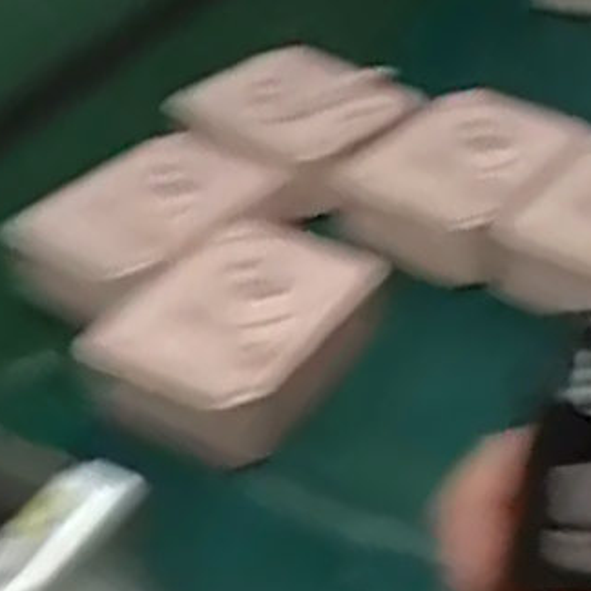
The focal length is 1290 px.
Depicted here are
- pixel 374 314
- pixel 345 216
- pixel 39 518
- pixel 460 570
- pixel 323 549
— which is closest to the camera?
pixel 460 570

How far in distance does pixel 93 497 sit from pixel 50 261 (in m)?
0.311

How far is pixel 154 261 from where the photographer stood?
2.255ft

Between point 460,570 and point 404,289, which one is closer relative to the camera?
point 460,570

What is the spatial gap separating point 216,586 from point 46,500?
0.548 feet

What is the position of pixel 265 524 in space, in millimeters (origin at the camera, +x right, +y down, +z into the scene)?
(-13, 103, 579)

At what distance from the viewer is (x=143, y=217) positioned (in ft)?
2.335

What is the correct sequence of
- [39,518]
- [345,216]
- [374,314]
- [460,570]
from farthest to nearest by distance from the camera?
[345,216], [374,314], [39,518], [460,570]

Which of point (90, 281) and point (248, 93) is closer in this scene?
point (90, 281)

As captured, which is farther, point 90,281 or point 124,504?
point 90,281

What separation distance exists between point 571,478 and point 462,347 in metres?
0.384

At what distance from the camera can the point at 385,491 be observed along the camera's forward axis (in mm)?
599

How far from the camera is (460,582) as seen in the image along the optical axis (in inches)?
12.95

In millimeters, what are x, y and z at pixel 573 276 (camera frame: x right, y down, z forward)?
(146, -10, 668)

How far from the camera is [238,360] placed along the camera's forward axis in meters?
0.600

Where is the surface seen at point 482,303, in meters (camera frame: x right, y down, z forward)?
(0.100, 0.004, 0.681)

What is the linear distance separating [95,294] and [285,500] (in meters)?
0.177

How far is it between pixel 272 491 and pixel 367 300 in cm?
12.1

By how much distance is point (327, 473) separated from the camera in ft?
1.965

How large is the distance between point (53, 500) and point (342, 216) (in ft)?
1.216

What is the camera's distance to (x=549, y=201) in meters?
0.669

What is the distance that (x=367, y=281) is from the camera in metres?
0.657

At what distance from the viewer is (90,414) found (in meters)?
0.632
